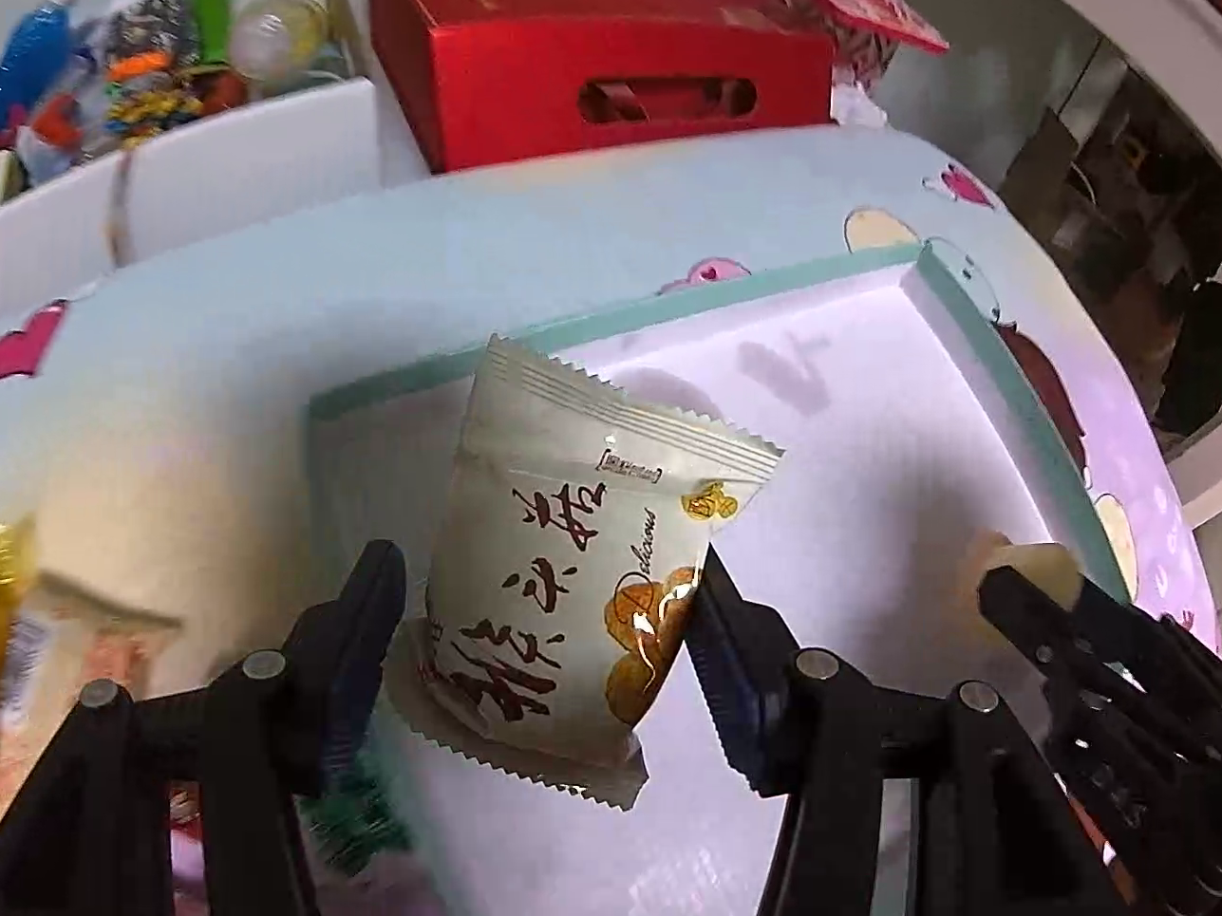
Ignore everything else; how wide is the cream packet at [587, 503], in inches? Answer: The cream packet at [587, 503]: about 2.0 inches.
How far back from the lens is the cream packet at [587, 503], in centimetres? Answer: Around 10.5 centimetres.
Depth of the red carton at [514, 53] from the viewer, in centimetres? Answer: Close to 29.9 centimetres.
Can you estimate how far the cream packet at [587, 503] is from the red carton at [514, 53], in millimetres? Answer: Somewhere around 298 millimetres.
